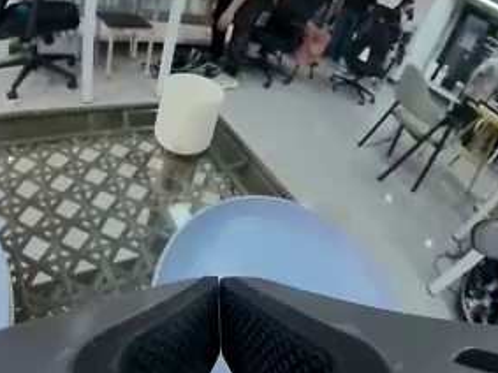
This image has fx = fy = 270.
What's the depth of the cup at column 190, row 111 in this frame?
approximately 33.8 centimeters
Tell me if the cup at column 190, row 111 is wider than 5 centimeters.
yes
